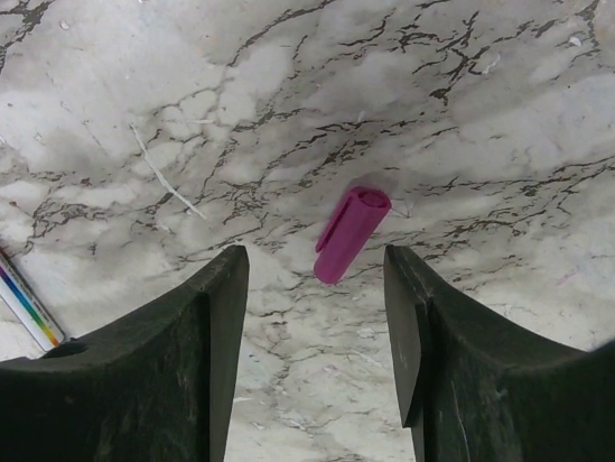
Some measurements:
Looking at the magenta cap at <364, 206>, how wide is it (inches)?
0.6 inches
What's the range from the camera to the magenta cap at <364, 206> (inches)?
6.1 inches
